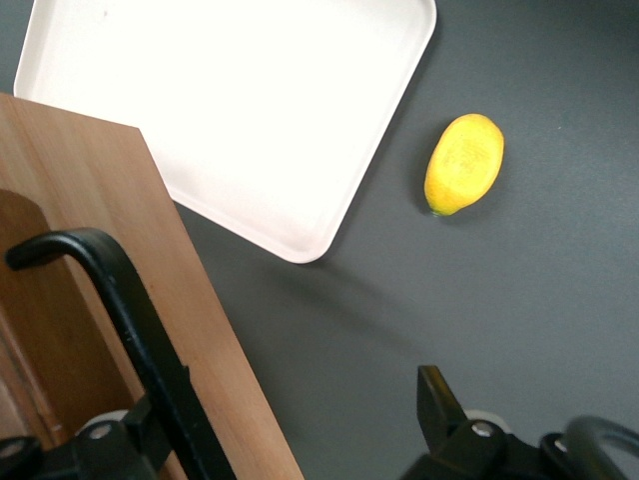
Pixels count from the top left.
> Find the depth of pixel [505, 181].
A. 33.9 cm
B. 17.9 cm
A
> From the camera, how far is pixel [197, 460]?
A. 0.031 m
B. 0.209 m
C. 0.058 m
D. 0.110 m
D
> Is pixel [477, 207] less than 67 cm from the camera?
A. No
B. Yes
B
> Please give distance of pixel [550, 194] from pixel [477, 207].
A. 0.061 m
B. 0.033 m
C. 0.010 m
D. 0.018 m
A
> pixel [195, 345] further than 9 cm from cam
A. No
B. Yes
B
